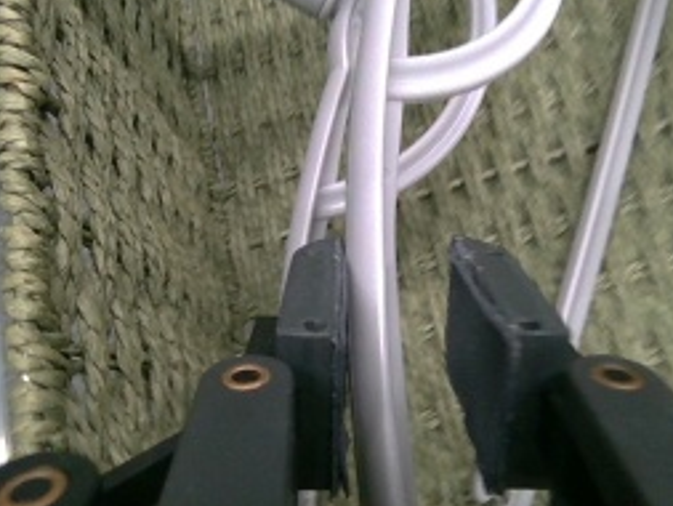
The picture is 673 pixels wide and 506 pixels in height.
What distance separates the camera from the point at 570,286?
0.191m

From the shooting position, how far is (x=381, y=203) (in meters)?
0.105

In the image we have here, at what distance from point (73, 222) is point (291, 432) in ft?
0.226

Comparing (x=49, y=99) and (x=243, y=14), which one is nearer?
(x=49, y=99)

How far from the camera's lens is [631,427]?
62 mm

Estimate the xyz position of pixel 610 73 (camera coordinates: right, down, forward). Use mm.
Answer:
(101, -66, 211)

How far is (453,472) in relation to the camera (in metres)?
0.184

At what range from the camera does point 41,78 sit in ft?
0.357

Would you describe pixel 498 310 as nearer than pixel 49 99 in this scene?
Yes

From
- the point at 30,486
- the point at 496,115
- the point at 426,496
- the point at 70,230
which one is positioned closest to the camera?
the point at 30,486

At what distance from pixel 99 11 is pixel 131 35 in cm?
2.2

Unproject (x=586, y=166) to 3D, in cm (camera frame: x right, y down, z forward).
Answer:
(8.9, -3.1, 20.3)

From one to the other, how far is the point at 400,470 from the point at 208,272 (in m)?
0.118

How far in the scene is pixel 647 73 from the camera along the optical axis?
206 millimetres

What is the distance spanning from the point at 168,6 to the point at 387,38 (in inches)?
5.84

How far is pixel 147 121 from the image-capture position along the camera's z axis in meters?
0.167

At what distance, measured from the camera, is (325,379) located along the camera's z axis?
0.256 ft
